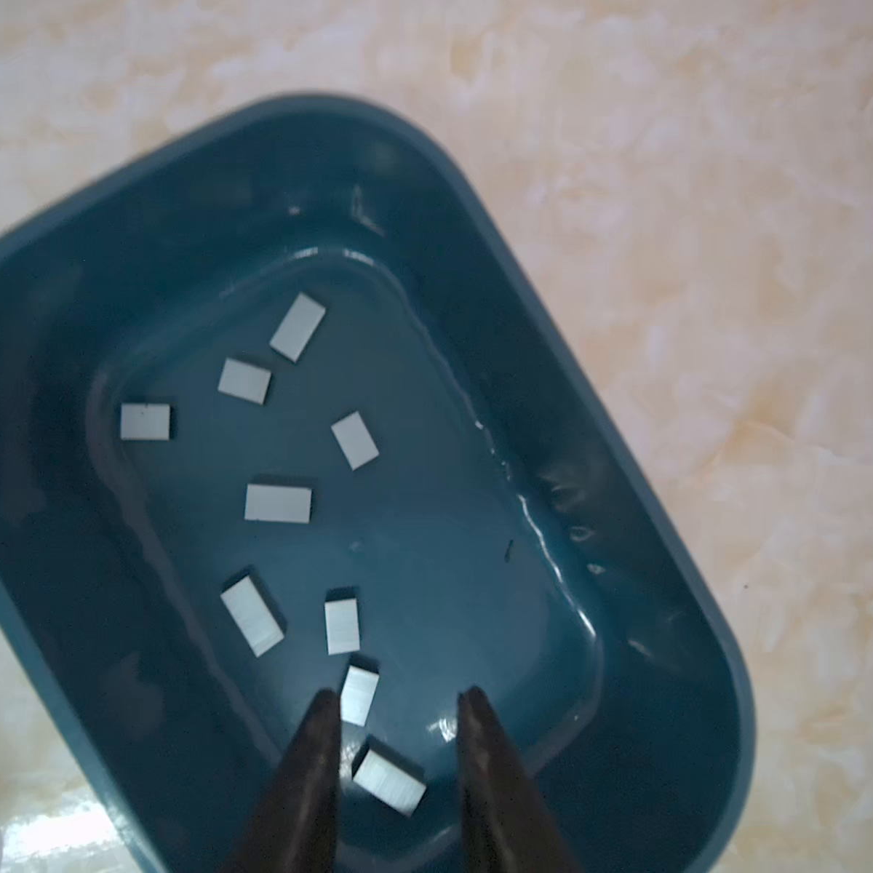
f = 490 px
**Question:** Tell me whether the blue tray near (503, 543) is left or right of the end effector.
**Answer:** right

**Question:** How deep is the blue tray near (503, 543) relative to the fingertips, in the gripper's pointing direction in inches? No need to be exact.
**Answer:** 4 inches

